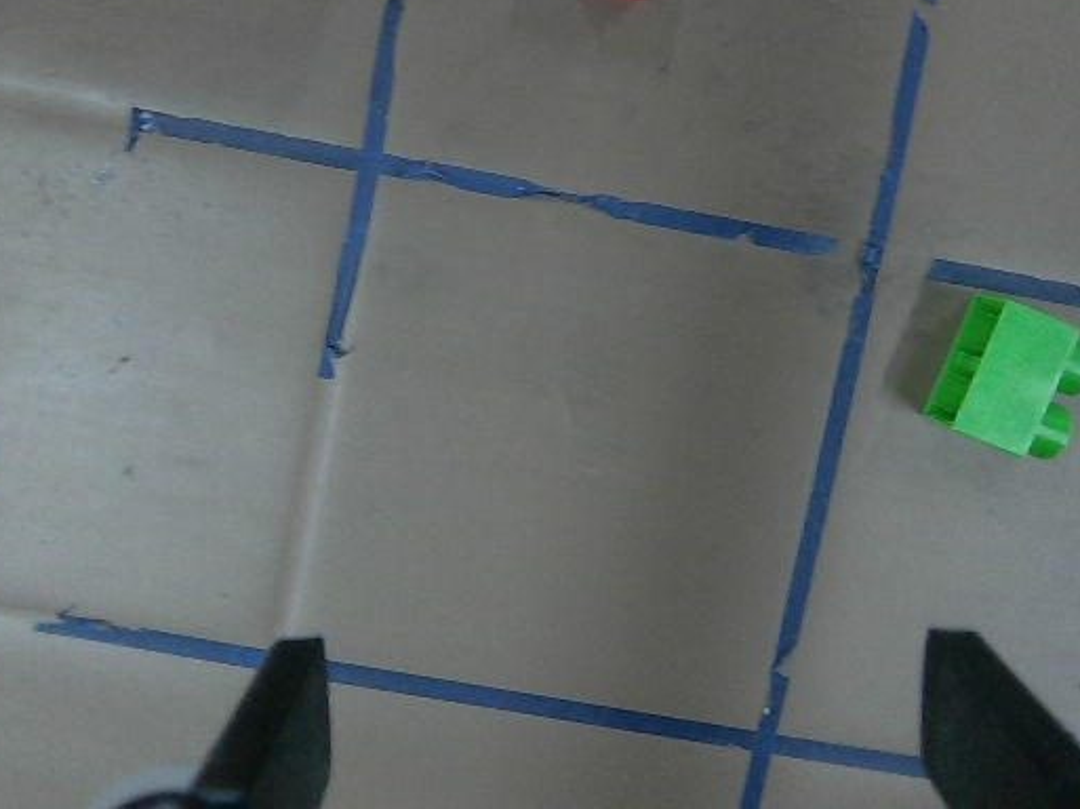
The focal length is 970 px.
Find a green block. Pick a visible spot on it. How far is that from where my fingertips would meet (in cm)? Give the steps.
Where the fingertips would meet: pixel (621, 663), depth ≈ 16.0 cm
Green block: pixel (1013, 357), depth ≈ 43.2 cm
Ahead = object depth - fingertip depth = 43.2 - 16.0 = 27.2 cm
Right of the fingertips ≈ 19.2 cm
Down from the fingertips ≈ -3.3 cm
Straight-line distance = sqrt(ahead^2 + right^2 + down^2) = sqrt(27.2^2 + 19.2^2 + (-3.3)^2) = 33.5 cm
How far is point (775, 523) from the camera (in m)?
0.469
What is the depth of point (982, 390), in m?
0.433
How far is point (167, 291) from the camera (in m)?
0.452
